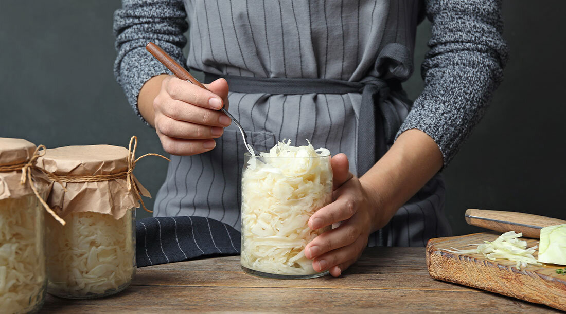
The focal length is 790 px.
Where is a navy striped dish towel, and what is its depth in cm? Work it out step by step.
Pixel: (182, 240)
Edges: (136, 241), (239, 237)
Size in the image = sqrt((239 - 136)**2 + (241 - 237)**2) = 103 px
True size ~ 12.9 cm
Distance from the camera = focal length * true size / size in the image = 790 * 12.9 / 103 = 98.9 cm
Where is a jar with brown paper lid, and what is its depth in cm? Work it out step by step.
Pixel: (91, 219)
Edges: (88, 297), (95, 145)
Size in the image = sqrt((95 - 88)**2 + (297 - 145)**2) = 152 px
True size ~ 15.1 cm
Distance from the camera = focal length * true size / size in the image = 790 * 15.1 / 152 = 78.5 cm
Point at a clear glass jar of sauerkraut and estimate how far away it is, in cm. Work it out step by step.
Pixel: (282, 209)
Edges: (270, 276), (295, 147)
Size in the image = sqrt((295 - 270)**2 + (276 - 147)**2) = 131 px
True size ~ 14.4 cm
Distance from the camera = focal length * true size / size in the image = 790 * 14.4 / 131 = 86.8 cm
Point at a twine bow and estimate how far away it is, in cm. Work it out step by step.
Pixel: (113, 176)
Edges: (51, 179), (169, 160)
Size in the image = sqrt((169 - 51)**2 + (179 - 160)**2) = 120 px
True size ~ 12.1 cm
Distance from the camera = focal length * true size / size in the image = 790 * 12.1 / 120 = 79.7 cm
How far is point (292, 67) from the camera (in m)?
1.163
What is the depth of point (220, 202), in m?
1.184
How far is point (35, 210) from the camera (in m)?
0.740
